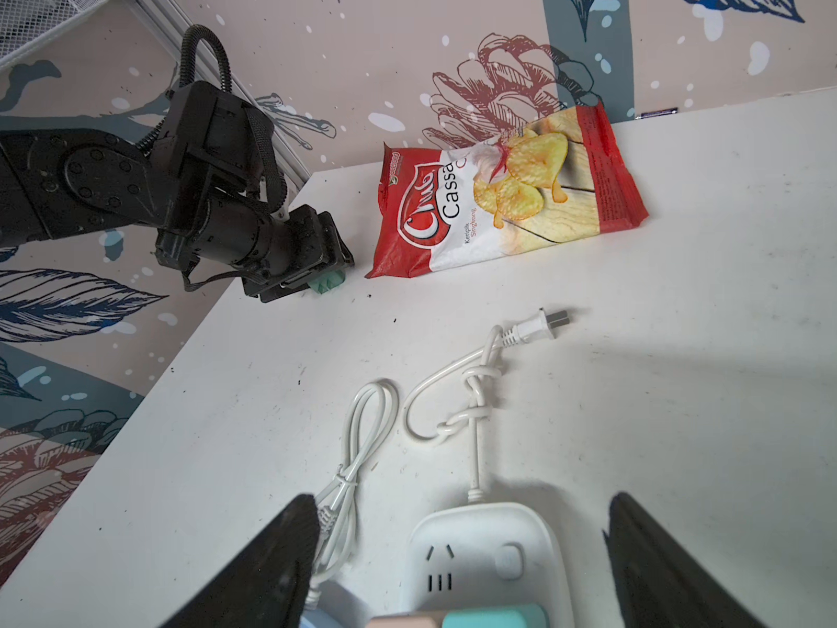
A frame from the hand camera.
the small white power strip near (484, 548) camera range	209 millimetres
finger alignment to the small white power strip near (484, 548)	15 millimetres right / 126 millimetres down
fingertip approach distance the two-pin plug near (538, 325)	185 millimetres
the two-pin plug near (538, 325) L-R distance from jaws	64 millimetres right
